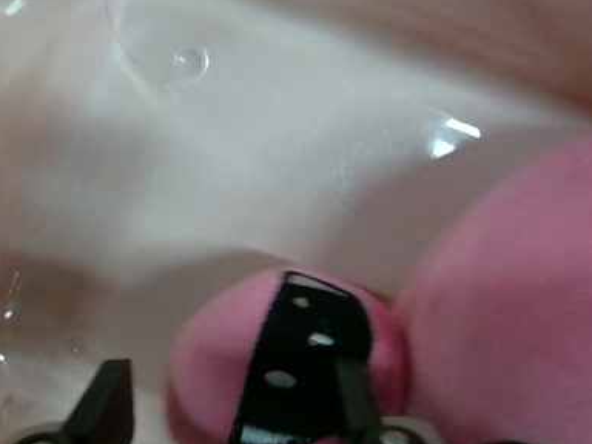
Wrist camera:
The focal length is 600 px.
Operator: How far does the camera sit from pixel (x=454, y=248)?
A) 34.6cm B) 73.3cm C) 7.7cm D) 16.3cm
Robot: D) 16.3cm
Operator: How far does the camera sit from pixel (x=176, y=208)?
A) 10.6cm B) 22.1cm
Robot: B) 22.1cm
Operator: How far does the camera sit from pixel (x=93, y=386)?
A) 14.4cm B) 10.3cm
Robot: A) 14.4cm
